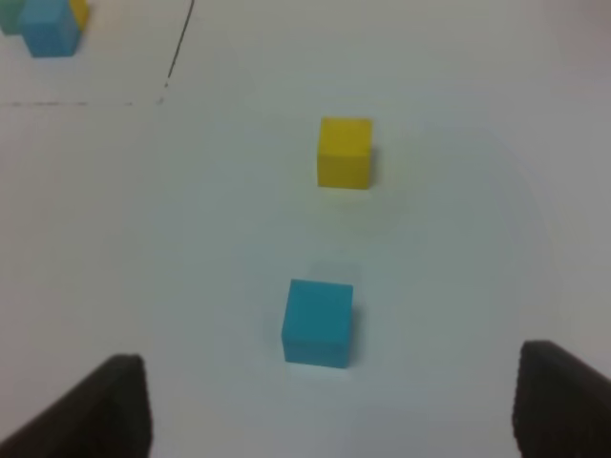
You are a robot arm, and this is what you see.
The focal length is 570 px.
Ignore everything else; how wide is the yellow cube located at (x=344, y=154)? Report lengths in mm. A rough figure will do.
39
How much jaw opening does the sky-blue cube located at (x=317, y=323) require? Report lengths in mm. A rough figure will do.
40
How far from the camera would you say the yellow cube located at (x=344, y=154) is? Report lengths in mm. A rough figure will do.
429
